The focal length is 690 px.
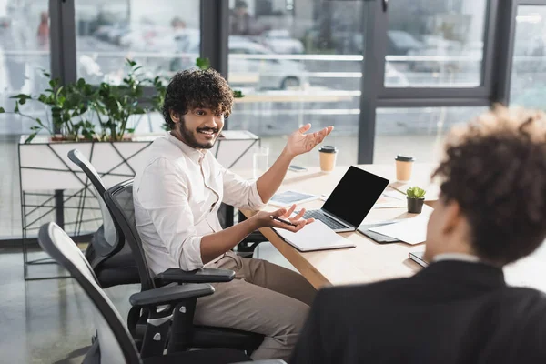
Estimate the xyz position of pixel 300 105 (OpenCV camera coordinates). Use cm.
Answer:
(18, -50, 450)

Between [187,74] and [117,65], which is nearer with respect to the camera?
[187,74]

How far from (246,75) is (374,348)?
3454mm

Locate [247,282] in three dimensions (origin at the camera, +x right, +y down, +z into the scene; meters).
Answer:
(-0.08, 0.32, 2.21)

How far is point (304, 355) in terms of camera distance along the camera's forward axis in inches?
42.5

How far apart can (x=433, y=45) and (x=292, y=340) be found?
3.12 m

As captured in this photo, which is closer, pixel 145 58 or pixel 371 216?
pixel 371 216

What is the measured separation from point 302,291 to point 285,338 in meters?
0.33

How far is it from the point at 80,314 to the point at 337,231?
155 centimetres

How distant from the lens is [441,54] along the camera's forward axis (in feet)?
15.3

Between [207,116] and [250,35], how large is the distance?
212 centimetres

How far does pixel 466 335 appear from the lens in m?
0.98

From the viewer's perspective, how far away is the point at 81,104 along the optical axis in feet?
11.8

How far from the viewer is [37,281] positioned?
366 centimetres

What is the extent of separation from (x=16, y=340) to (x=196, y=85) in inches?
58.2

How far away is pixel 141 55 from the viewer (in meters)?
4.16

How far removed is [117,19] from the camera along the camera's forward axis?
13.3 feet

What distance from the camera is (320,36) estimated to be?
14.5ft

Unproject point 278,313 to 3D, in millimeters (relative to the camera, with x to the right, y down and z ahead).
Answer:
(15, 387, 2033)

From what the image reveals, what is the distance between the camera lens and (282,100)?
4449 mm

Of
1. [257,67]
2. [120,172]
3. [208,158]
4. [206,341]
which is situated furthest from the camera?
[257,67]

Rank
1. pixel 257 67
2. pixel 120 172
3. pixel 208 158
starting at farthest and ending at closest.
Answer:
pixel 257 67 > pixel 120 172 > pixel 208 158
